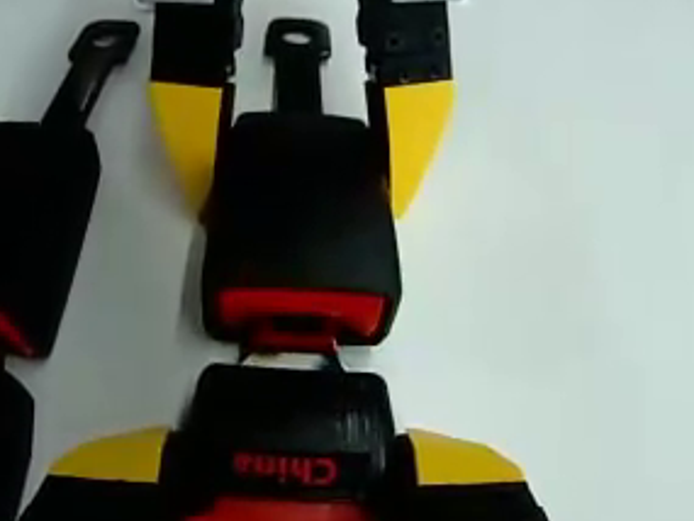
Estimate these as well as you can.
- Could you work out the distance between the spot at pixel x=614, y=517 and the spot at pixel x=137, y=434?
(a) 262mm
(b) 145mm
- b
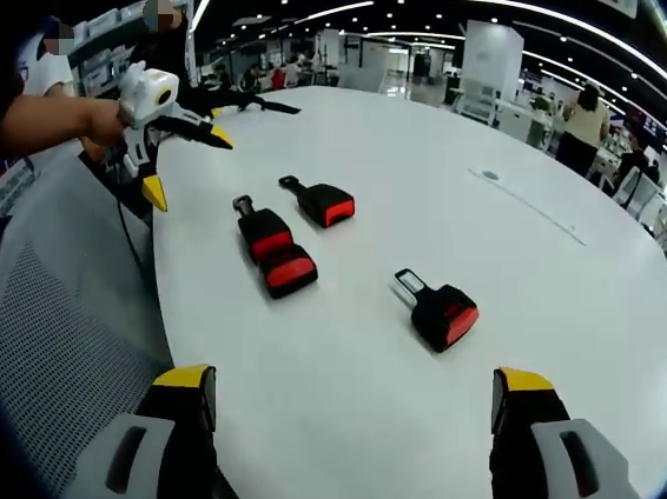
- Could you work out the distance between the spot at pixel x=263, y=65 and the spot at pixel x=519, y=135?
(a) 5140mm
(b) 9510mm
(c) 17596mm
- a
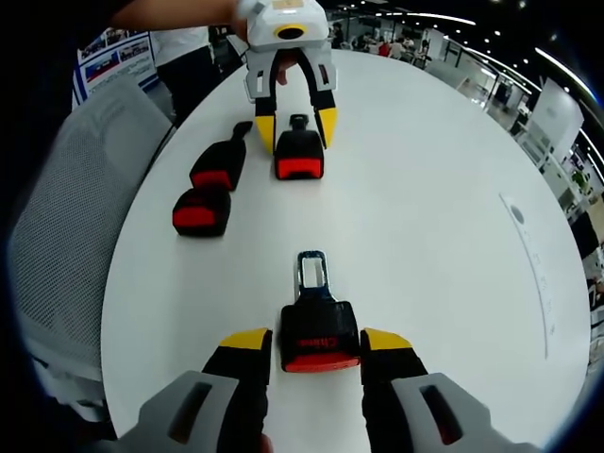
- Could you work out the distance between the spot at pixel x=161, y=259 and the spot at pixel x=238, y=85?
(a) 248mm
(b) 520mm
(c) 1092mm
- b
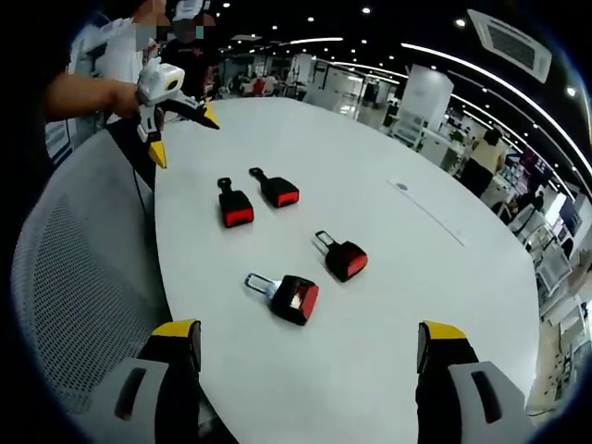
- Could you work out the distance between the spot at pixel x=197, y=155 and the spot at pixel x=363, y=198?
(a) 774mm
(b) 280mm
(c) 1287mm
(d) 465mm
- d
